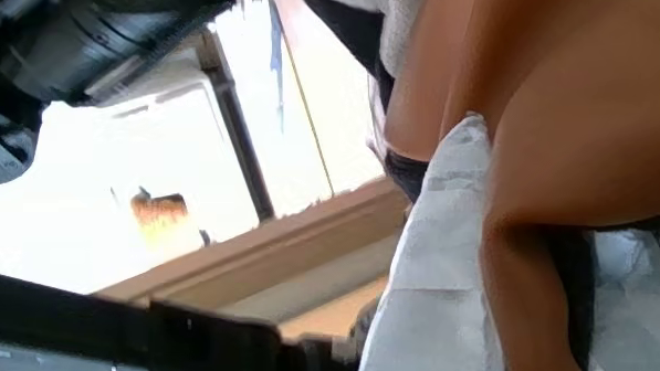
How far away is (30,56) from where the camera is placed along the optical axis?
1.319 feet

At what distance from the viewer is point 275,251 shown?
1606mm

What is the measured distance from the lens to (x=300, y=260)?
5.282 ft

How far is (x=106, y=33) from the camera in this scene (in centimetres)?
38.1

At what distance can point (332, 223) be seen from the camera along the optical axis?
5.445ft
